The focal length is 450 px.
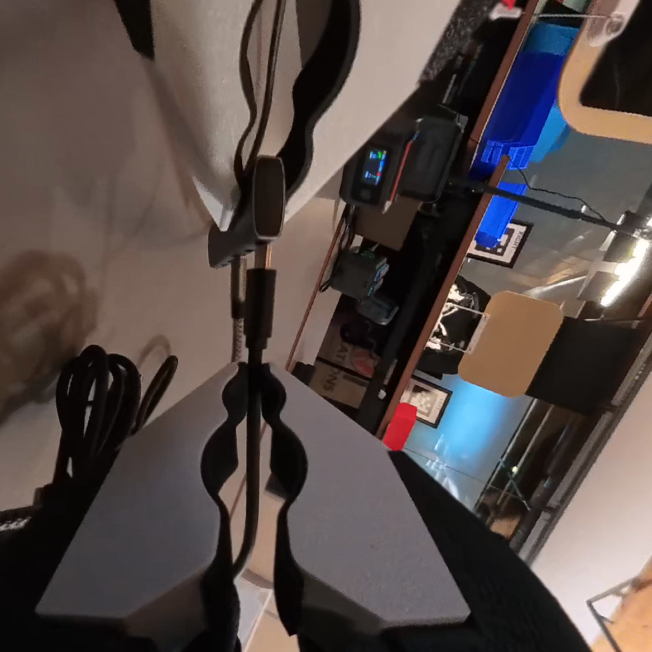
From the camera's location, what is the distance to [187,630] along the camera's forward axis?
0.199ft

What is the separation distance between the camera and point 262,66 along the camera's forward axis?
0.255 m

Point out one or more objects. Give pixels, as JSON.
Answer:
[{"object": "braided cable", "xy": [240, 309]}, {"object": "black usb-c cable", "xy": [253, 463]}]

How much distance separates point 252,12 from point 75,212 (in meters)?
0.099

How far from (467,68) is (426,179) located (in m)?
1.498

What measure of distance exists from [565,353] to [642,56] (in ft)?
4.339

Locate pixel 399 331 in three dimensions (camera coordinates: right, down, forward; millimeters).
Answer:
(259, 48, 1784)

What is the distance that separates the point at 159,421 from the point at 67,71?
0.118m

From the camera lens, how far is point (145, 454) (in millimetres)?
87

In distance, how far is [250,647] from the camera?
381.2cm

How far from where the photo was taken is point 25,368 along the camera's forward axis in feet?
0.513

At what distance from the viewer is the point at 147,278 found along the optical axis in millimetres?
217

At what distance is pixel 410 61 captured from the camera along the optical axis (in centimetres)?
11.8

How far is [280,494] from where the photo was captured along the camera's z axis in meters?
1.177

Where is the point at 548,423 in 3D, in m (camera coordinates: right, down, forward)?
(1.722, 0.833, 3.809)
